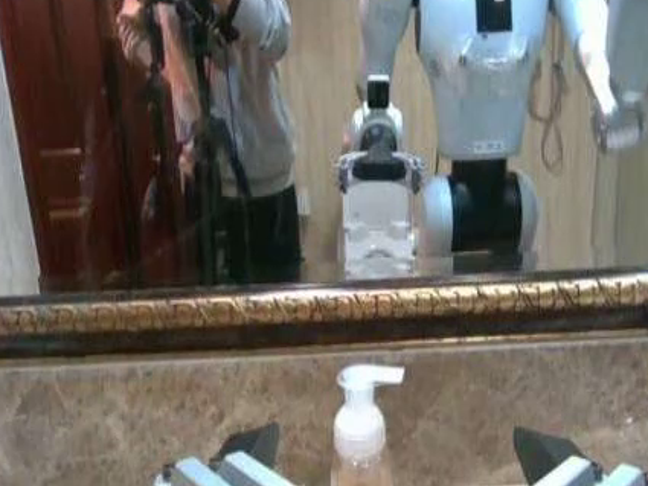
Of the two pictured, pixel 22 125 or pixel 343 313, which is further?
pixel 22 125

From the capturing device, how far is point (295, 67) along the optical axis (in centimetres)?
246.5

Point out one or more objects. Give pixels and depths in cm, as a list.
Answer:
- soap bottle (362, 431): 34.3 cm

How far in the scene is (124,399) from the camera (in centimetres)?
46.0

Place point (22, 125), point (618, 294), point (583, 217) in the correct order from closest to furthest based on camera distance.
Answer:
point (618, 294), point (22, 125), point (583, 217)

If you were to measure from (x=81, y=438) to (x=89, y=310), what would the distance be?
9.7 centimetres

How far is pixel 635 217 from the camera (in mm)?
2083

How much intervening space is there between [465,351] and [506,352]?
0.119 feet

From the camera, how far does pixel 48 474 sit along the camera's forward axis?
481 mm

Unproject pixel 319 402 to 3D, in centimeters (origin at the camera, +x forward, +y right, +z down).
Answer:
(44.5, -0.4, 10.7)

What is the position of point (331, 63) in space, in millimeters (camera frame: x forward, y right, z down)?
(2480, 42, -654)

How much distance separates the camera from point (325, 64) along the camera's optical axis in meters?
2.487

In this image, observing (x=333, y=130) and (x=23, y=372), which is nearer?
(x=23, y=372)

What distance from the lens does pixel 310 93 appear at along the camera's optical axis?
8.269 feet

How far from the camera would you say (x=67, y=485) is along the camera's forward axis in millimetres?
481

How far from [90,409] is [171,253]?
973mm

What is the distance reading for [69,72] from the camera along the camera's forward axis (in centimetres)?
164.9

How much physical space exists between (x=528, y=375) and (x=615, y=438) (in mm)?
97
